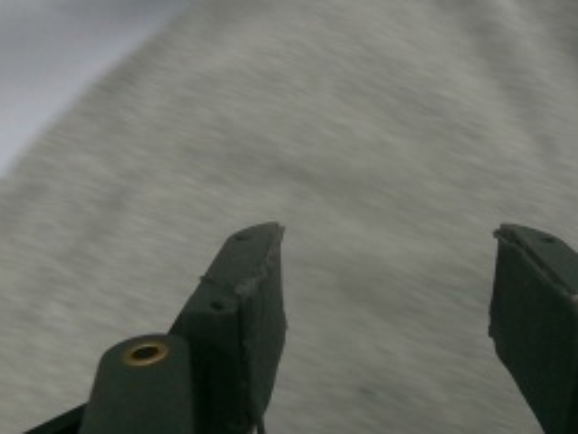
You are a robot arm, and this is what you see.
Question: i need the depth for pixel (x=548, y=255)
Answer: The camera is separated from pixel (x=548, y=255) by 3.3 in.

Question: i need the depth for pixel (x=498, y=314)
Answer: The camera is separated from pixel (x=498, y=314) by 3.9 in.

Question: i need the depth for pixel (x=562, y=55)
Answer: The camera is separated from pixel (x=562, y=55) by 9.3 in.

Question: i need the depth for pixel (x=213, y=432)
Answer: The camera is separated from pixel (x=213, y=432) by 3.0 in.

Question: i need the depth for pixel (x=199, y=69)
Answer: The camera is separated from pixel (x=199, y=69) by 9.8 in.

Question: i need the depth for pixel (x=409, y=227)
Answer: The camera is separated from pixel (x=409, y=227) by 7.2 in.

